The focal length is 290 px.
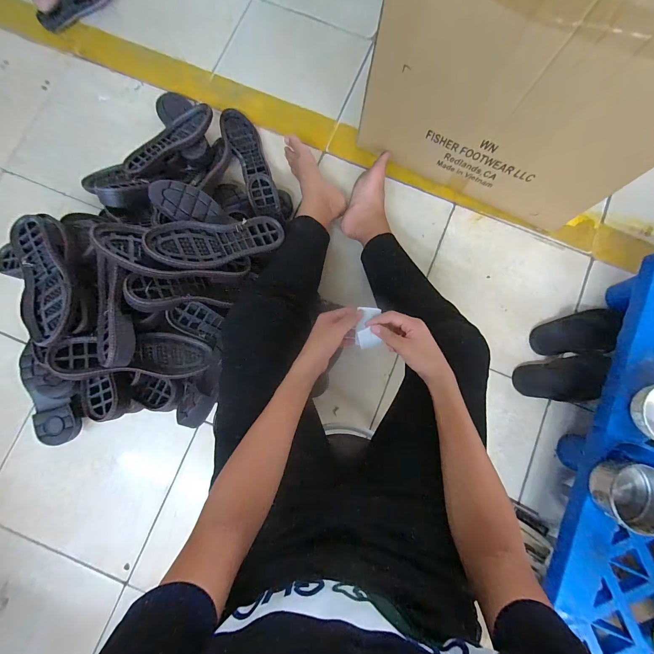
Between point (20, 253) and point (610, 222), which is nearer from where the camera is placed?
point (20, 253)

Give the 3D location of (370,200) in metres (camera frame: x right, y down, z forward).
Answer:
(0.113, -0.326, 0.757)

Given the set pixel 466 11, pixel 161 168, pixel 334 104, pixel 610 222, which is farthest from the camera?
pixel 334 104

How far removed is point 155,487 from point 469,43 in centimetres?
110.5

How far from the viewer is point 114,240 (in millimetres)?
510

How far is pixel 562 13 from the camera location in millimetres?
376

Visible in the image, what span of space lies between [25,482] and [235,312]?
0.675 m

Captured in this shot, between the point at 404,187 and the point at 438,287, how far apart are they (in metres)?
0.302

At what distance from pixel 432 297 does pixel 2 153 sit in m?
1.207

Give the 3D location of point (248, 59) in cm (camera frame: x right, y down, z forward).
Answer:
(-24.6, -83.2, 91.7)

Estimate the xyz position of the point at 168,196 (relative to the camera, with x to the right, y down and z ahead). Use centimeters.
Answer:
(-31.6, -25.9, 58.5)

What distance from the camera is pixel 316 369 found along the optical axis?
459 millimetres

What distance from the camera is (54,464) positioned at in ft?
2.318

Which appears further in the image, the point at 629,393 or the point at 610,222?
the point at 610,222

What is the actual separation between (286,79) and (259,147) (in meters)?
0.398

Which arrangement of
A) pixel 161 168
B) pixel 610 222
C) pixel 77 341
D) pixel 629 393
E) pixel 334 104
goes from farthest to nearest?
pixel 334 104 > pixel 610 222 > pixel 161 168 > pixel 629 393 > pixel 77 341

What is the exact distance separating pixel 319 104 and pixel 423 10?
68.2cm

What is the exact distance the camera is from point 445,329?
597 millimetres

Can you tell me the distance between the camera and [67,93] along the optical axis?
82.2 centimetres

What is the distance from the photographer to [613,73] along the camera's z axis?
413mm

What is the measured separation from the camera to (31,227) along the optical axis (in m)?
0.551

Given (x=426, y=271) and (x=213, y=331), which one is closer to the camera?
(x=213, y=331)

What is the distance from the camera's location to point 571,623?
1.846 ft
